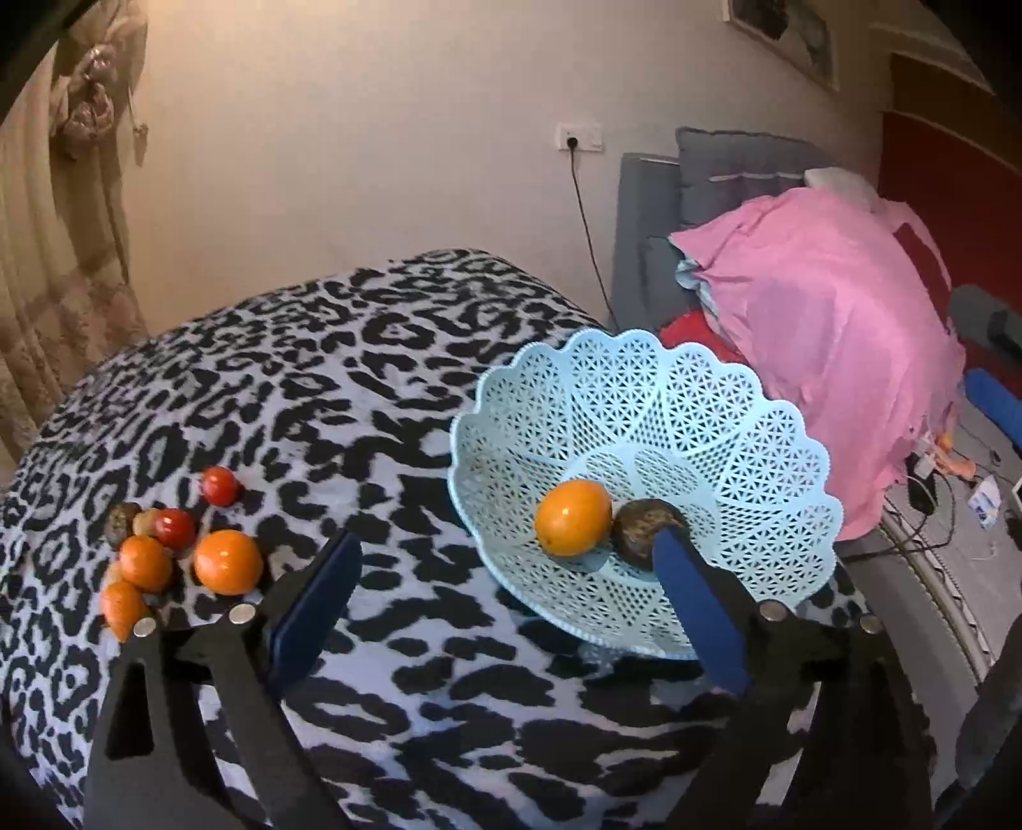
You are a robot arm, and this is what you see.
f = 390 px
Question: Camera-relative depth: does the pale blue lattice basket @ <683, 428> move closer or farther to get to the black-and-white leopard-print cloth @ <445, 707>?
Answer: Closer

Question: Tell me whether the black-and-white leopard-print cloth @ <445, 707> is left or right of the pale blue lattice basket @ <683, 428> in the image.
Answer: Left

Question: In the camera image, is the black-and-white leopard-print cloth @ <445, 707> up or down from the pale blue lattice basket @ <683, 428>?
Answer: Down

